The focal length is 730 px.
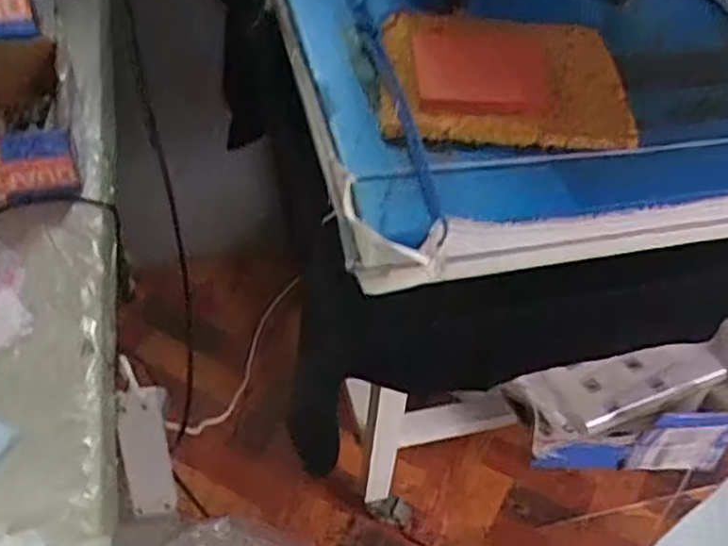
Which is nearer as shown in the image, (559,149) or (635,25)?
(559,149)

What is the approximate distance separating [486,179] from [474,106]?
57 mm

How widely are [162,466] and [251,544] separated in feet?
0.821

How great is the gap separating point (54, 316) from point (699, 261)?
0.524 m

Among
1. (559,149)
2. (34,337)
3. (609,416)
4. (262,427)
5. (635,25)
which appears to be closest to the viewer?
(559,149)

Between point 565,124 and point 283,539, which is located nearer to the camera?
point 565,124

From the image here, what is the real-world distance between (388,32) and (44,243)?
381mm

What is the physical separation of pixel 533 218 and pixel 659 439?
789 mm

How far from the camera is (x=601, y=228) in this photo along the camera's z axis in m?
0.465

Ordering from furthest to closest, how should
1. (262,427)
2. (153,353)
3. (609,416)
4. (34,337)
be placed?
(153,353) → (262,427) → (609,416) → (34,337)

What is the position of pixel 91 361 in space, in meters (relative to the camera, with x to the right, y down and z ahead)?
(-0.225, 0.073, 0.606)

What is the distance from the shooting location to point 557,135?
479 millimetres

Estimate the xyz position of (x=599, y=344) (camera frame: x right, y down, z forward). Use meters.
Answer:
(0.190, 0.058, 0.585)

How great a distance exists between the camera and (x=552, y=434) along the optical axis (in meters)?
1.109

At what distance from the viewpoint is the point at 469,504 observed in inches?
52.91

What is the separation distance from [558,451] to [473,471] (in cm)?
31.7

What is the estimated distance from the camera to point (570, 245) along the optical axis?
0.471 m

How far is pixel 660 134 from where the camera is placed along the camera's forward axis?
0.489 metres

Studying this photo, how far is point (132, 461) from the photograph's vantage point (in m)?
0.694

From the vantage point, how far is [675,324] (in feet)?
1.959

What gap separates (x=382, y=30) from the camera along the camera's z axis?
21.36 inches

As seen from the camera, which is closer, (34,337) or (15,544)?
(15,544)

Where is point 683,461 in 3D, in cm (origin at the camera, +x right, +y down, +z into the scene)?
(50.4, 29.7, 113.7)
